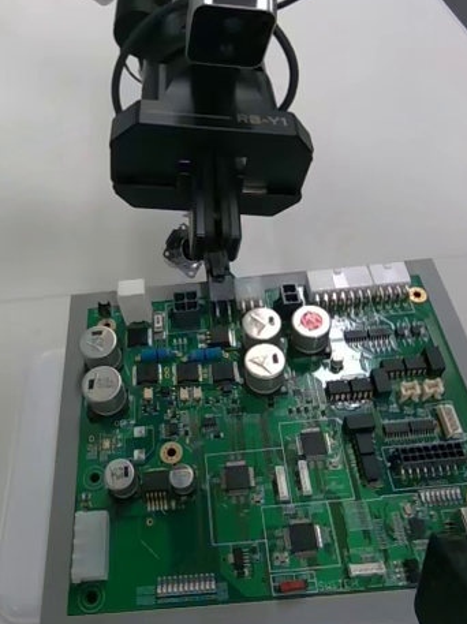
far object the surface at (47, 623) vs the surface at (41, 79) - The surface at (41, 79).
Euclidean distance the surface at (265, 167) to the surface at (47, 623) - 249 mm.
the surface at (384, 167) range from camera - 567 mm.
